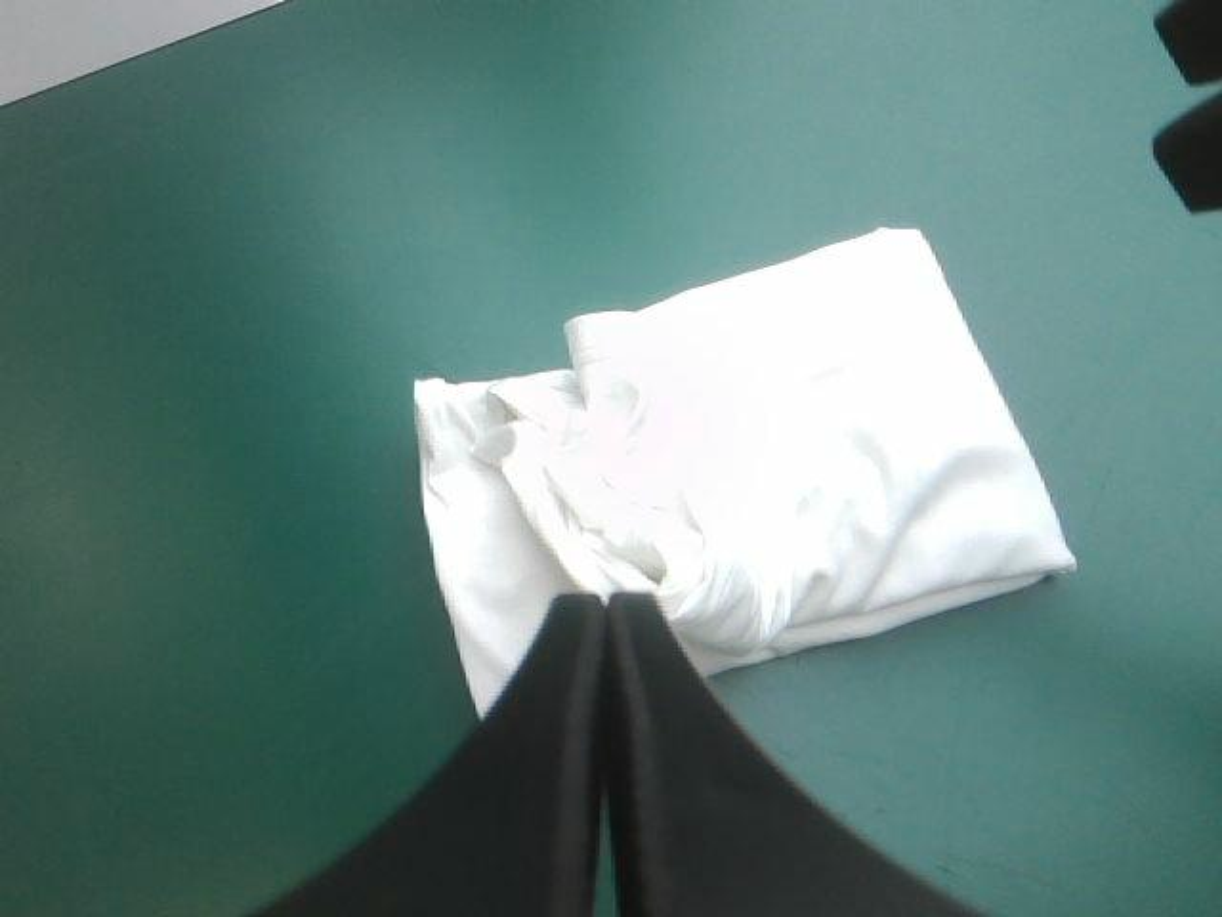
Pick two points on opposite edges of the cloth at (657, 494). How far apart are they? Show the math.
Real span ~ 26.9 cm
Edge pixels: (436, 559), (1001, 395)
Span in pixels = sqrt((1001 - 436)**2 + (559 - 395)**2) = 588 px
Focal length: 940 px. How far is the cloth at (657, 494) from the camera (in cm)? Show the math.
Depth = focal length * real span / span in pixels = 940 * 26.9 / 588 = 43.0 cm
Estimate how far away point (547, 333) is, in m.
0.465
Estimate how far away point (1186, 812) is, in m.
0.382
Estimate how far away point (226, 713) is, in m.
0.403
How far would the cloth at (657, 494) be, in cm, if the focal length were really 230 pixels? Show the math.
Depth = focal length * real span / span in pixels = 230 * 26.9 / 588 = 10.5 cm
